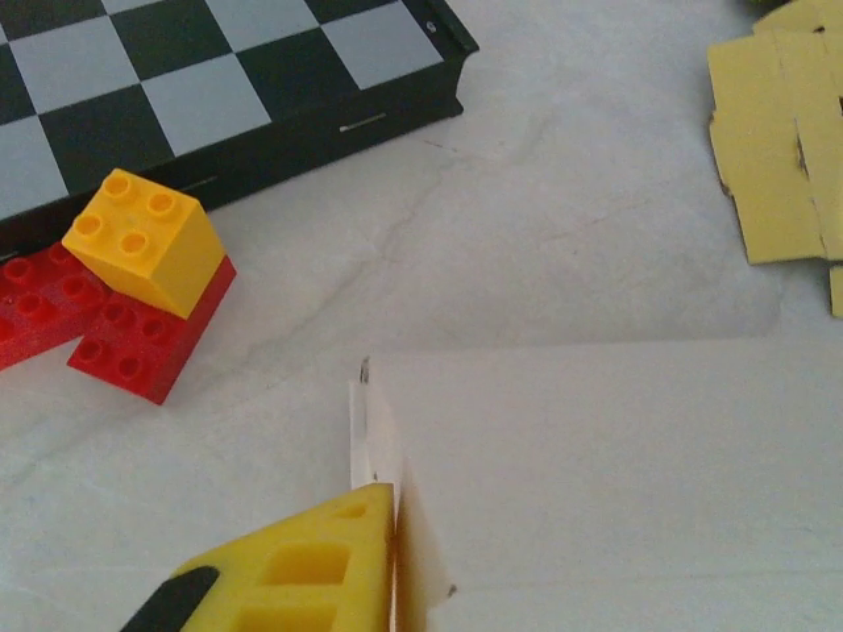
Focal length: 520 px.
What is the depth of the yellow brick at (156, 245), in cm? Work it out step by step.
Physical size ≈ 4.7 cm
Endpoints: (89, 205), (211, 278)
Size in pixels = √((211 − 89)² + (278 − 205)²) = 142 px
Distance = focal length × physical size ÷ size in pixels = 520 × 4.7 ÷ 142 = 17.2 cm
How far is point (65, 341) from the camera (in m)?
0.207
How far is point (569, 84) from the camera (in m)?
0.281
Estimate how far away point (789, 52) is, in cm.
26.9
